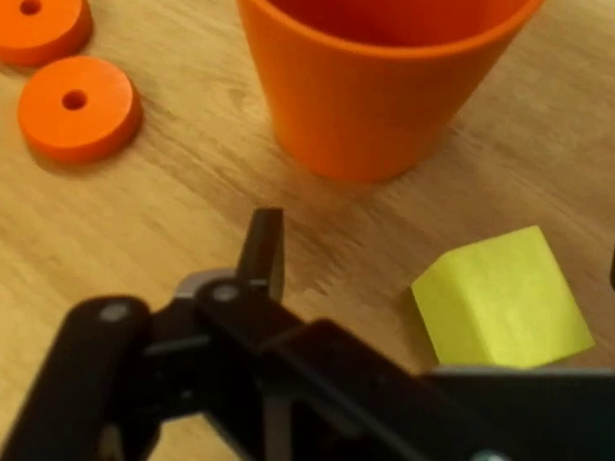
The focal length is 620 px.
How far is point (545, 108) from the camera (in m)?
0.222
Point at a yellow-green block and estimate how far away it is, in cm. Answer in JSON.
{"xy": [504, 319], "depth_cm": 15.7}
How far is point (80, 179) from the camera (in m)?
0.198
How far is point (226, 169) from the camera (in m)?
0.203
